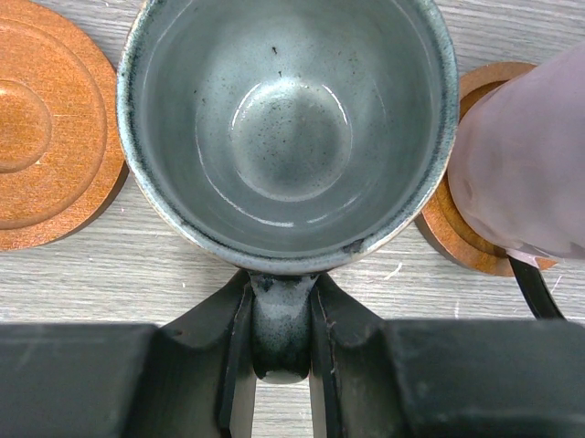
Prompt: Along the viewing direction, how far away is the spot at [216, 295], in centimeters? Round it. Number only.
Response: 10

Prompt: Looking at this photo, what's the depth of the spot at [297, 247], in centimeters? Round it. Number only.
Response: 10

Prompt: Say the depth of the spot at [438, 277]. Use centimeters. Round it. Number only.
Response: 19

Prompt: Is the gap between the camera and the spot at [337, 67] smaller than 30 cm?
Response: yes

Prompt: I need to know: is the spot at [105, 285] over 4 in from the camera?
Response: yes

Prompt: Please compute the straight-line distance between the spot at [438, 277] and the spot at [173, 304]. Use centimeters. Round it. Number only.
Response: 14

